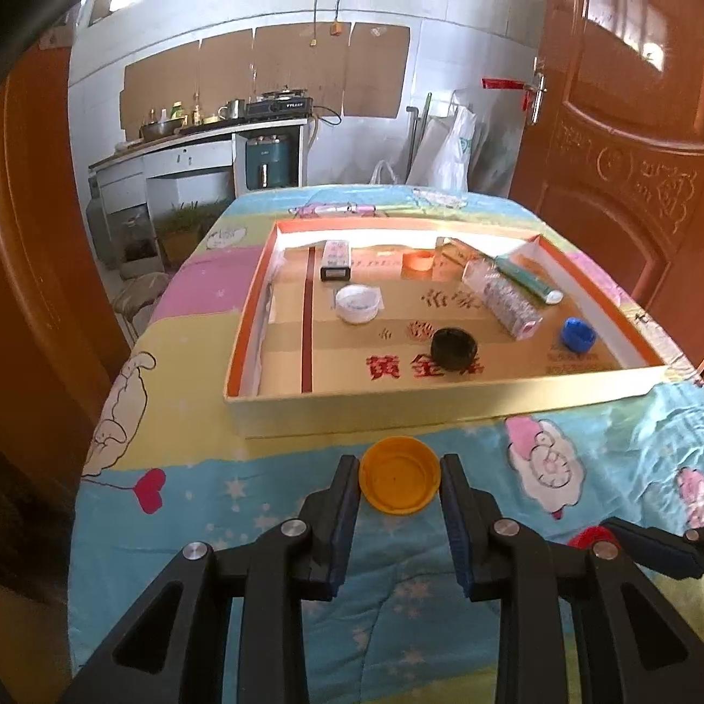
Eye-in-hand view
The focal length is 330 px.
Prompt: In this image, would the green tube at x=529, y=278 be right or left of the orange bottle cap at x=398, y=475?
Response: Right

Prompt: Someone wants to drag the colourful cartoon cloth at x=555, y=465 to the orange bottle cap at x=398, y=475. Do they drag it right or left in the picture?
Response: Left

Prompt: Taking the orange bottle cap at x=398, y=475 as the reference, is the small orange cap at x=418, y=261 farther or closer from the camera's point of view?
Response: Farther

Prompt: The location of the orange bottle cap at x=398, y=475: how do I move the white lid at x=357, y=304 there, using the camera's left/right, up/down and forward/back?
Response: 2.9 cm to the right, 8.7 cm down, 10.6 cm back

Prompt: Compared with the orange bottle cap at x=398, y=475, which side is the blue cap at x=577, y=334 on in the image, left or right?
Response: Right

